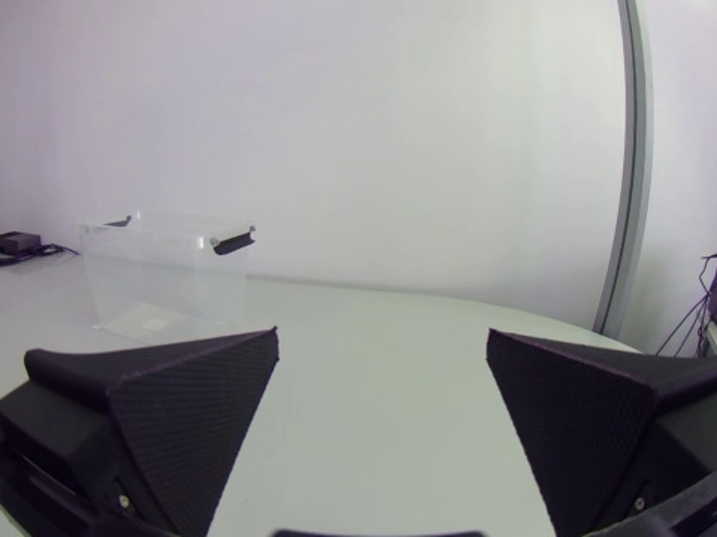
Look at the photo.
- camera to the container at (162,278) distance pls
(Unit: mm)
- 388 mm
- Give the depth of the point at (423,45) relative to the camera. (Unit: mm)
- 673 mm
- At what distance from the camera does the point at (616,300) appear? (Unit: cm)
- 57 cm
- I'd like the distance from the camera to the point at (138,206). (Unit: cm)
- 79 cm
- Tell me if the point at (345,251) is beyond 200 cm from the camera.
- Nope
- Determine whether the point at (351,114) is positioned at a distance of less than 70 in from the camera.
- Yep
